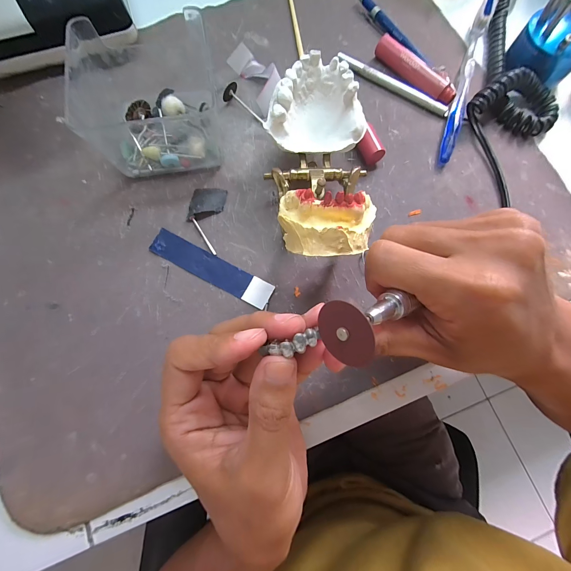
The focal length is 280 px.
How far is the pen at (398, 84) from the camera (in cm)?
26.0
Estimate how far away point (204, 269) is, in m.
0.216
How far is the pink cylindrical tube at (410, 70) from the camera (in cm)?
26.0
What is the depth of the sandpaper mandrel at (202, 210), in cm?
22.7
